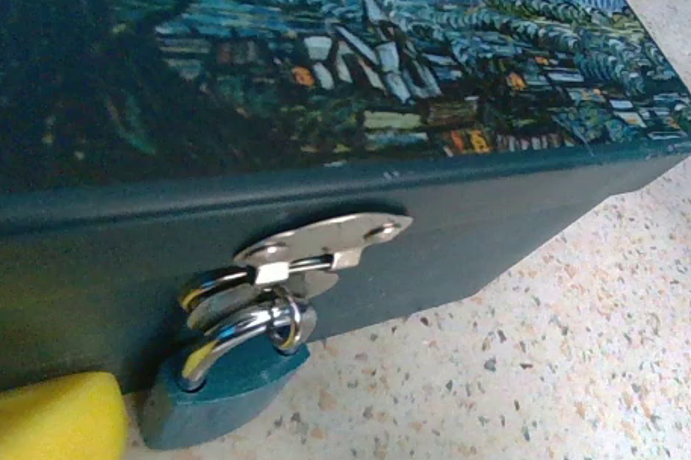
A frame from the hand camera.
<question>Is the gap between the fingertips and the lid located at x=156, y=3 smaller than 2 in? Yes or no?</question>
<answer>no</answer>
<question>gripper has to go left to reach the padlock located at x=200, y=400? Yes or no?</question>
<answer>yes</answer>
